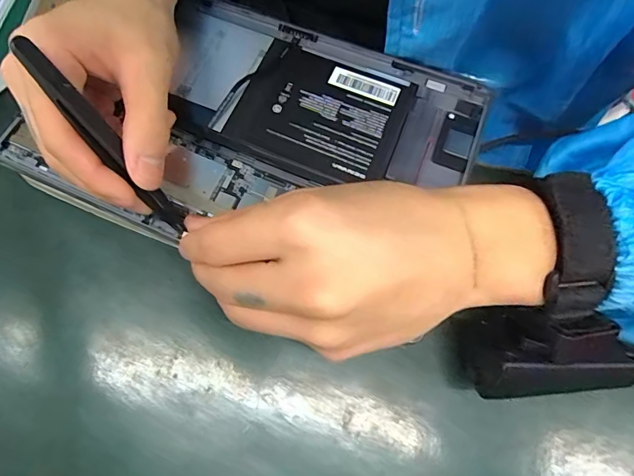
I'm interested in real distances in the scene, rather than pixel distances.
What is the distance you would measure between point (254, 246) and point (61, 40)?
4.99 inches

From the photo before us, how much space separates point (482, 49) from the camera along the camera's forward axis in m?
0.29

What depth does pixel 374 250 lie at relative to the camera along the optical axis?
17.5 centimetres

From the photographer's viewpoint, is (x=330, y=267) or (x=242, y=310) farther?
(x=242, y=310)

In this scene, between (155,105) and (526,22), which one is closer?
(155,105)

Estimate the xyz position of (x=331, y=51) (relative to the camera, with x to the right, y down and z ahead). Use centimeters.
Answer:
(0.9, -12.4, 29.1)

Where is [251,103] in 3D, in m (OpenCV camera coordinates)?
(-0.041, -0.084, 0.270)

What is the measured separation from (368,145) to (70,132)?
16.4cm

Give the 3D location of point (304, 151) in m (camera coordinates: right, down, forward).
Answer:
(-0.008, -0.051, 0.262)

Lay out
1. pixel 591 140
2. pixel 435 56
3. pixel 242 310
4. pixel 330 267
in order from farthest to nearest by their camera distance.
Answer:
pixel 435 56 > pixel 591 140 > pixel 242 310 > pixel 330 267

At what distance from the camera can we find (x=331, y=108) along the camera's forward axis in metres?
0.28

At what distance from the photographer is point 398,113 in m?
0.28

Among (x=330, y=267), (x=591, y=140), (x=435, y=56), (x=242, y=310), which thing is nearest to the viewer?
(x=330, y=267)

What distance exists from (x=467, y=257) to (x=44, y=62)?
0.652 ft

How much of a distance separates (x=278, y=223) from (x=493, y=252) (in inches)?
3.80

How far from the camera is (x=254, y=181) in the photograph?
0.25 m

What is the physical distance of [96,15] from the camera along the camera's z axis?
0.20 m

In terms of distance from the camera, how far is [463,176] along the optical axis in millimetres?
268

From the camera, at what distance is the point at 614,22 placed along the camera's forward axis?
0.728ft

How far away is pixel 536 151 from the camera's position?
1.249 ft

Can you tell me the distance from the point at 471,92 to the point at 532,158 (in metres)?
0.13

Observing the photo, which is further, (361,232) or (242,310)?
(242,310)

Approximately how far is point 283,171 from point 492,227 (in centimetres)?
11.2
